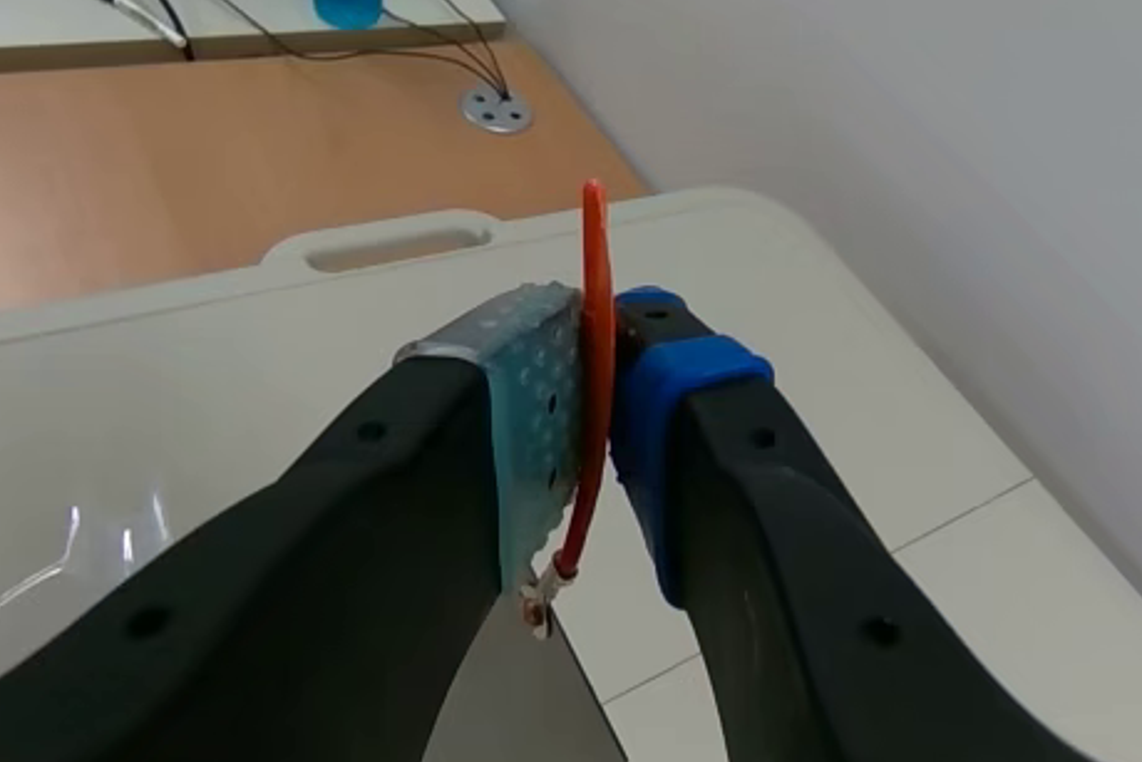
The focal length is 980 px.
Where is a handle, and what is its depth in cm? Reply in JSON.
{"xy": [353, 246], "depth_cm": 52.6}
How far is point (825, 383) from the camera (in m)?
0.560
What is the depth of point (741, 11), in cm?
83.6
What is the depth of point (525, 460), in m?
0.111
